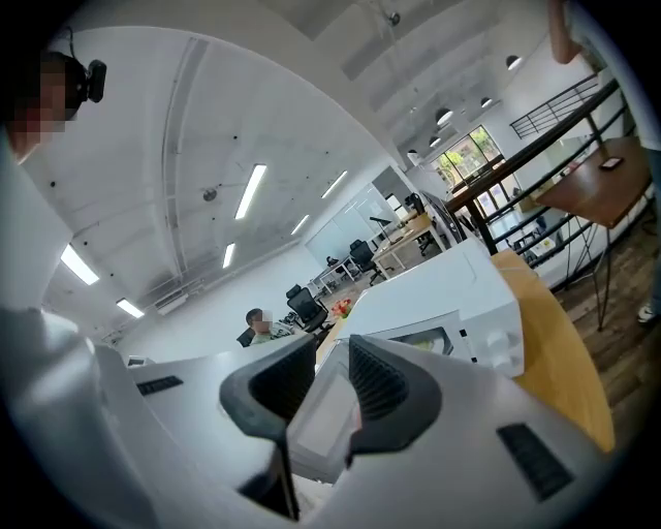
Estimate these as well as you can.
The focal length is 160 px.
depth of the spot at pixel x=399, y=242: 79.6 in
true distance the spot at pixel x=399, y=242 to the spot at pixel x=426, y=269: 68.5 in
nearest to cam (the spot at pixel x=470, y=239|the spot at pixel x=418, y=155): the spot at pixel x=470, y=239
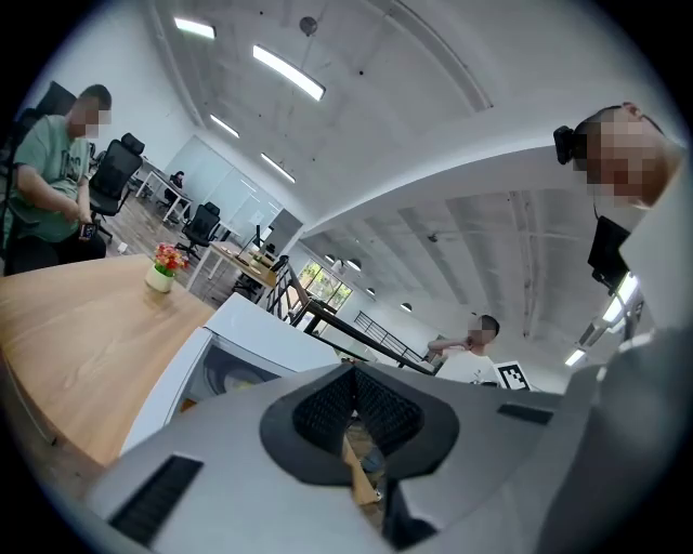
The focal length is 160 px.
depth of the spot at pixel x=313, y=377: 3.4 in
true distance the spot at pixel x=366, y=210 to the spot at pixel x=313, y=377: 73.8 in
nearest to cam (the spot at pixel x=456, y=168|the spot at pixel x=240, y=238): the spot at pixel x=456, y=168
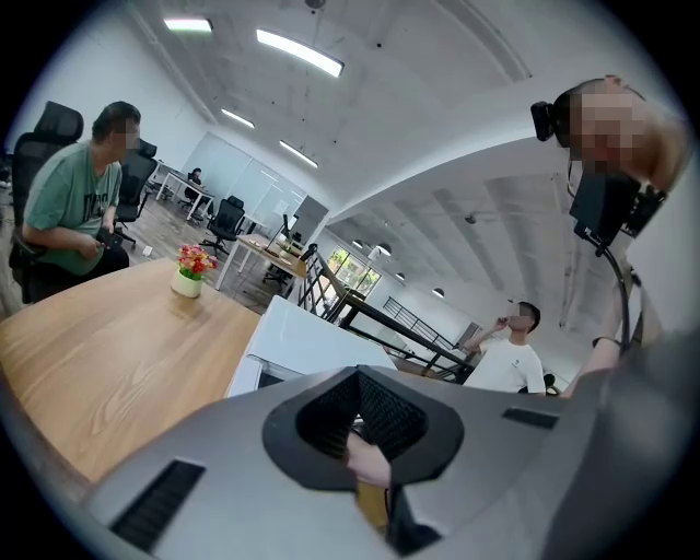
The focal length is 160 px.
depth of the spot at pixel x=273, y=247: 84.1 in
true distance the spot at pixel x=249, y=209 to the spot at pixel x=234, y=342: 191.3 in
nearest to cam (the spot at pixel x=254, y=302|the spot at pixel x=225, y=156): the spot at pixel x=254, y=302
